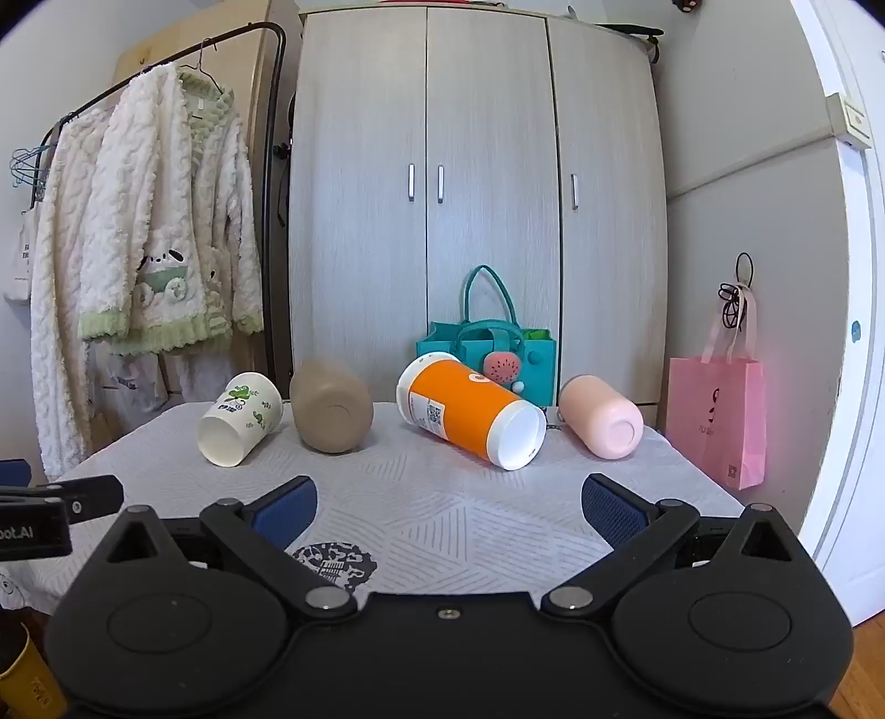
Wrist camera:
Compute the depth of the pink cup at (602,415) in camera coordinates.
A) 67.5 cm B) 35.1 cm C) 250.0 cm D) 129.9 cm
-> B) 35.1 cm
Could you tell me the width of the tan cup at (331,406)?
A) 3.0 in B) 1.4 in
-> A) 3.0 in
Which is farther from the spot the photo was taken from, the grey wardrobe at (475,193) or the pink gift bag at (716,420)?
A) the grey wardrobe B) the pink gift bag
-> A) the grey wardrobe
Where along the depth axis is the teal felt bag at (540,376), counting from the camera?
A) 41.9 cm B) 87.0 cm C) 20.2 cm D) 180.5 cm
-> B) 87.0 cm
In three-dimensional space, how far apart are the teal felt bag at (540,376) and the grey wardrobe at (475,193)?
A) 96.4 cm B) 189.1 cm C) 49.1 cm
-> C) 49.1 cm
